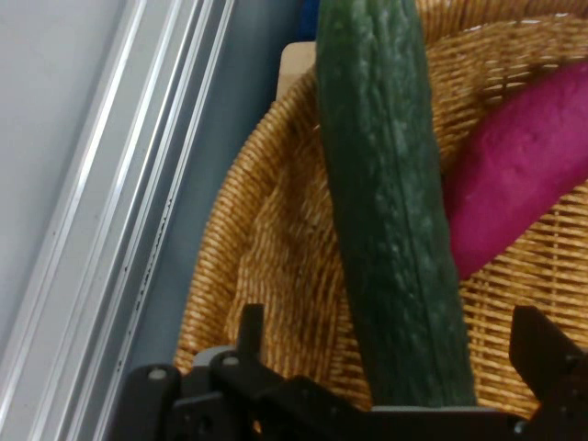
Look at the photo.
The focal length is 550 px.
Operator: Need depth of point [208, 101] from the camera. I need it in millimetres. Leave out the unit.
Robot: 442
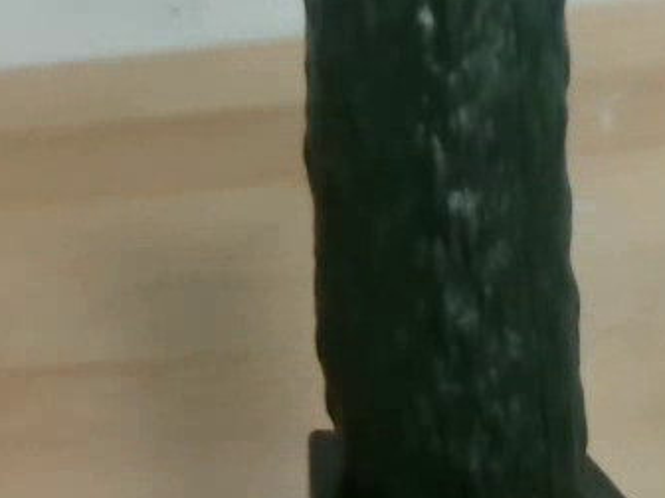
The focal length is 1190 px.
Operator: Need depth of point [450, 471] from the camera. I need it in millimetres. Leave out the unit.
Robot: 134
